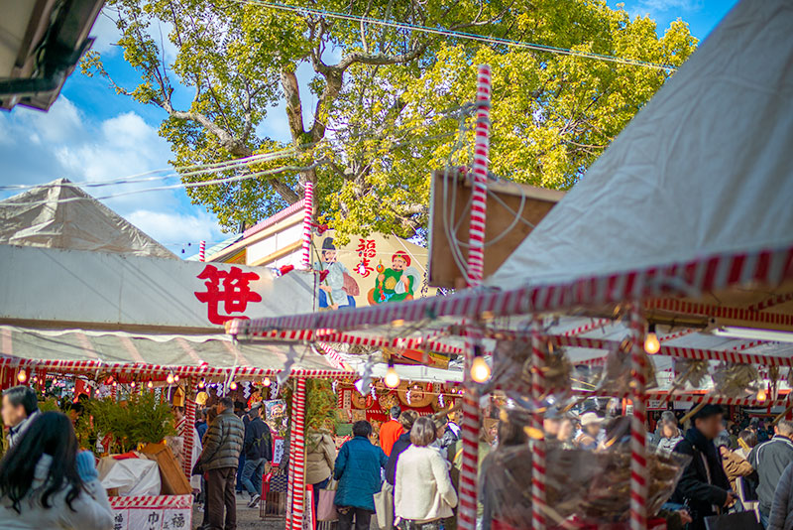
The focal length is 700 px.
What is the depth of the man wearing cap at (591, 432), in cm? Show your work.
Edge pixels: (592, 411), (587, 448)
Real span ≈ 37.1 cm
Apparent span = √((592 − 587)² + (448 − 411)²) = 37 px
Distance from the camera = focal length × real span ÷ apparent span = 700 × 37.1 ÷ 37 = 701.9 cm
